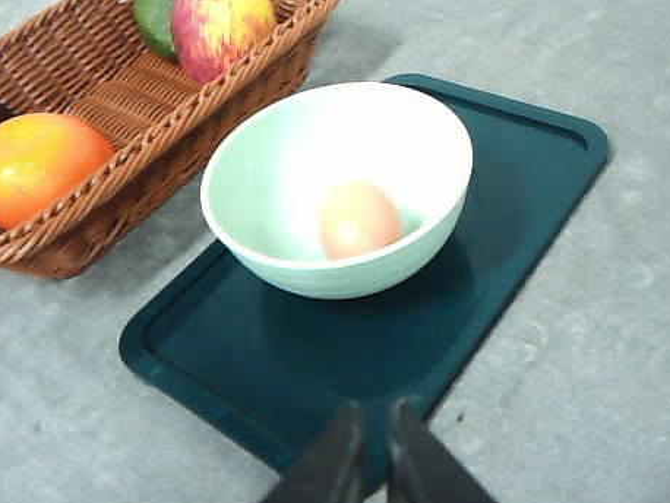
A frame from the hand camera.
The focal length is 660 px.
Report the point-to-point distance between the tray @ 537,152 and the egg @ 359,220. A rough figure will do.
Answer:
About 13cm
I need to know: is the tray @ 537,152 nearer the camera than the egg @ 359,220 is? Reply YES or NO.
Answer:
NO
Does the green bowl @ 413,136 lie farther from the camera than pixel 142,493? Reply YES or NO.
Answer:
YES
From where the camera sits, does pixel 465,342 lie nearer than pixel 404,104? Reply YES or NO.
Answer:
YES
Depth to pixel 119,464, please. A rough figure will do.
Answer:
About 31cm
How far apart, point to point, are the green bowl @ 413,136 and pixel 66,155? A rough figure will do.
Answer:
About 19cm
